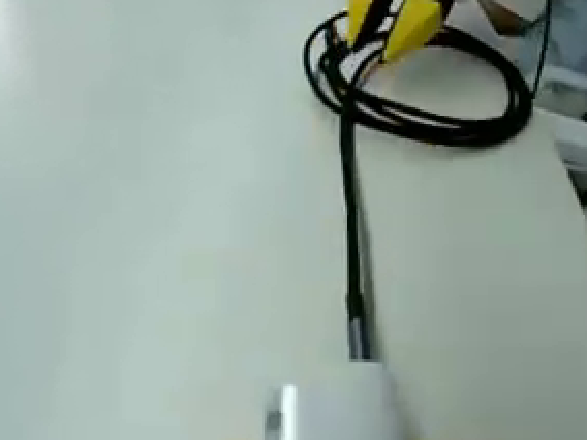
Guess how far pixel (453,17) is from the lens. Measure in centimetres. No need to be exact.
36 centimetres

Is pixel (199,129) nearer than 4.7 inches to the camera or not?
no

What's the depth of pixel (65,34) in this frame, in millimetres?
370 millimetres

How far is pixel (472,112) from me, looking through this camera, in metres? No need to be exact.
0.25 metres

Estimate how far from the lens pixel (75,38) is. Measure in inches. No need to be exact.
14 inches

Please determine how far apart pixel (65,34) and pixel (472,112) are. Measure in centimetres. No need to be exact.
38 centimetres

